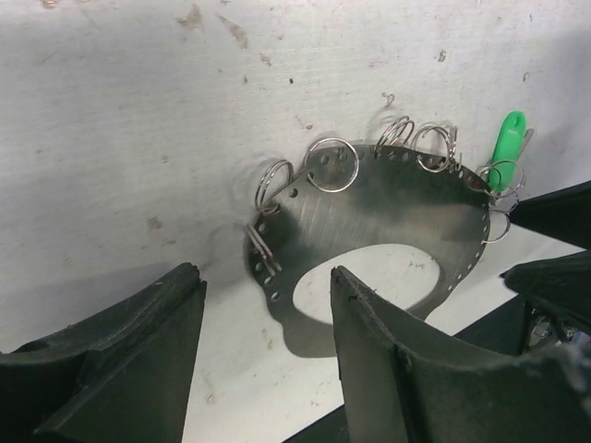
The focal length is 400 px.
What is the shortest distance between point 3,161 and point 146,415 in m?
0.081

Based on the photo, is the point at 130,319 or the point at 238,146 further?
the point at 238,146

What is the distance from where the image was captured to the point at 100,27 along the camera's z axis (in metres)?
0.111

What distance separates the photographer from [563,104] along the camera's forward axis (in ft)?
0.893

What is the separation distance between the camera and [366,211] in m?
0.197

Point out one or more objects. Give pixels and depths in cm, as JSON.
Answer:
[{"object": "green tag", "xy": [509, 138], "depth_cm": 24.4}]

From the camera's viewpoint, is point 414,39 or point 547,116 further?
point 547,116

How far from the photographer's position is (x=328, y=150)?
17.2 centimetres

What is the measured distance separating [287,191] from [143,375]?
98mm

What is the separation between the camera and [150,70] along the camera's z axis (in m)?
0.123

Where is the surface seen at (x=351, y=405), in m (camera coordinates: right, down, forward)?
(0.014, 0.048, 0.104)

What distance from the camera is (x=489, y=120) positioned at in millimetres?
231

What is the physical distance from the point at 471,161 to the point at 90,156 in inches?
7.91

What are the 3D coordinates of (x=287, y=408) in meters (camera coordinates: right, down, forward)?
(-0.004, 0.102, 0.217)

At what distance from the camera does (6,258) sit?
11.7 cm

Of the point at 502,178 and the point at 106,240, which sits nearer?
the point at 106,240

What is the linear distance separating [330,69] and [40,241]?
121mm

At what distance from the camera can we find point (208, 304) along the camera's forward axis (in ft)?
0.539
